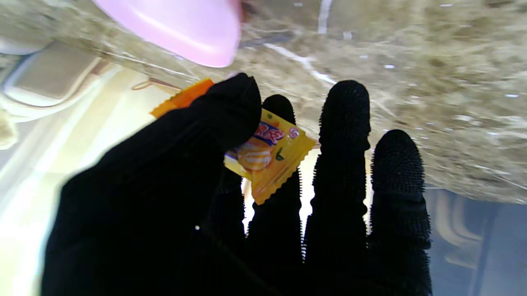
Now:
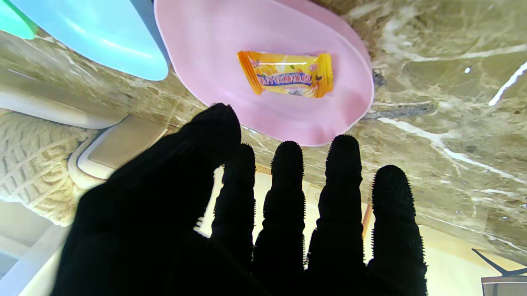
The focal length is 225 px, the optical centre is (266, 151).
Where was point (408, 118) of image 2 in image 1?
[282, 43]
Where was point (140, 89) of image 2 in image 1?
[59, 9]
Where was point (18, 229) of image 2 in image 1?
out of view
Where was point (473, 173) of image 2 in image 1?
hidden
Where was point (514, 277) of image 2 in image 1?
hidden
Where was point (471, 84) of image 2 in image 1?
[304, 15]
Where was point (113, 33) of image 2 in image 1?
out of view
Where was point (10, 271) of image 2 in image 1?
out of view
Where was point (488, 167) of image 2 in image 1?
hidden
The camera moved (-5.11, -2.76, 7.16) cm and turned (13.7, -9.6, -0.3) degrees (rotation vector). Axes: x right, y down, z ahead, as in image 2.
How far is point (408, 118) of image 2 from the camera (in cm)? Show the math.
Same point in image 1: (282, 43)
Lens distortion: small
Corrected for the turn = (282, 43) rotated by (-13.7, 9.6, 0.3) degrees = (318, 102)
Disparity in x = 318 − 408 = -90 px
Pixels from centre = 318 − 266 = 52 px
Depth = (focal length × move right − pixels from centre × move ahead) / disparity = (225 × (-5.11) − 52 × 7.16) / (-90) = (-1149.75 − 372.32) / (-90) = -1522.07 / (-90) = 16.9 cm
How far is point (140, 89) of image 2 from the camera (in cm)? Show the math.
Same point in image 1: (59, 9)
Lens distortion: small
Corrected for the turn = (59, 9) rotated by (-13.7, 9.6, 0.3) degrees = (136, 86)
Disparity in x = 136 − 140 = -4 px, too small to triangulate
Depth ≈ 30.2 cm
